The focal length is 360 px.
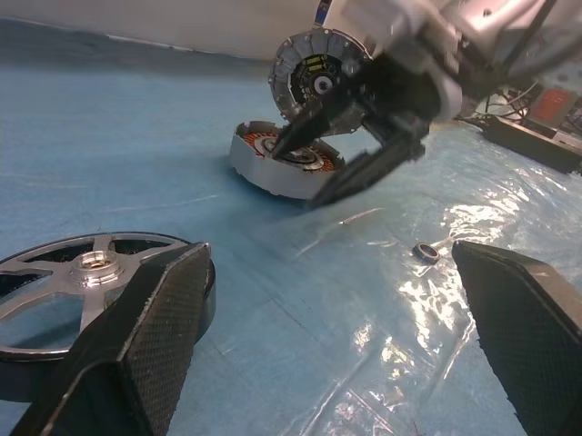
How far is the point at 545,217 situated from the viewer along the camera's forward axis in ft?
1.468

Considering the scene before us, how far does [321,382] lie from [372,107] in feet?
0.530

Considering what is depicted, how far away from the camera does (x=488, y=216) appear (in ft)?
1.278

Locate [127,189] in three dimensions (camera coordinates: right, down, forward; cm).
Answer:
(-11.1, -2.1, 23.5)

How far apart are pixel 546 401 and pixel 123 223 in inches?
8.04

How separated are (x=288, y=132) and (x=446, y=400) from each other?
184 millimetres

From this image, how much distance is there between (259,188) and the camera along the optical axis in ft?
0.935

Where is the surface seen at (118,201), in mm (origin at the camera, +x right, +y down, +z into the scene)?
(-110, -13, 222)

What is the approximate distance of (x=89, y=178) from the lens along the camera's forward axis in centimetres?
23.3

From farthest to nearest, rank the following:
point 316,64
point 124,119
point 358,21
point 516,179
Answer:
point 516,179
point 124,119
point 316,64
point 358,21

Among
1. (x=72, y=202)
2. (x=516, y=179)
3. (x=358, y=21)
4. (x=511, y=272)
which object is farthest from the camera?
(x=516, y=179)

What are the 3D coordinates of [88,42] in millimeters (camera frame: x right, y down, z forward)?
(-290, -253, 493)

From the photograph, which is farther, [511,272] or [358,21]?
[358,21]

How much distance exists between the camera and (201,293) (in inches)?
3.90

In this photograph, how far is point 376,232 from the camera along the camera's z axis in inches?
11.14

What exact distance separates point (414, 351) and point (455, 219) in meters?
0.205

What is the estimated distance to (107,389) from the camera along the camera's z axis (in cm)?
5.8

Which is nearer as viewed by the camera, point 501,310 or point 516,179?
point 501,310

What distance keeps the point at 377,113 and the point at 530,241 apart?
257mm

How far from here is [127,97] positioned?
1.222 ft

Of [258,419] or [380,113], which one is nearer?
[258,419]

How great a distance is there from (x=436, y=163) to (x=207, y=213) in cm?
37.3

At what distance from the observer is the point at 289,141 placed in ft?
0.815
